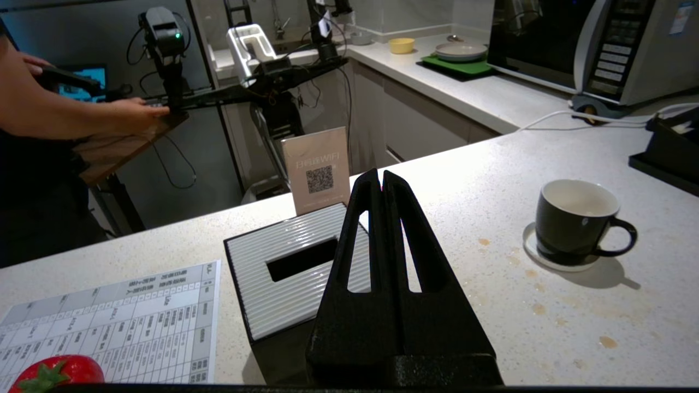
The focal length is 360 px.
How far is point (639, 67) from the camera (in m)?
0.79
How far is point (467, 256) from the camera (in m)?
0.53
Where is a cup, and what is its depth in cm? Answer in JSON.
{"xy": [576, 220], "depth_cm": 43.9}
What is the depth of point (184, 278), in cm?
52.0
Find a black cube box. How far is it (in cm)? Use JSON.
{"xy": [289, 262], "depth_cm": 32.2}
